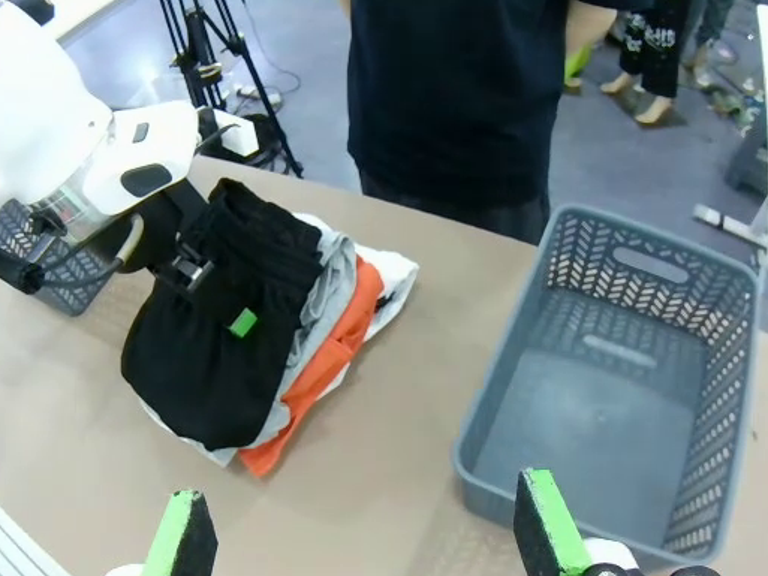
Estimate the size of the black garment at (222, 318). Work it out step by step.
True size ≈ 22.3 cm
Edge pixels: (173, 429), (274, 205)
Apparent size = √((274 - 173)² + (429 - 205)²) = 246 px
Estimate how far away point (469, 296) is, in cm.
61.9
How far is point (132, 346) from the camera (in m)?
0.509
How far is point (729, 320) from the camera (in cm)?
49.6
